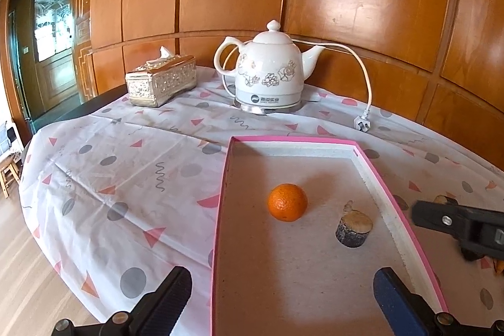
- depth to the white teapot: 40.1 centimeters
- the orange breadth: 3.9 centimeters
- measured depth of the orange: 22.3 centimeters
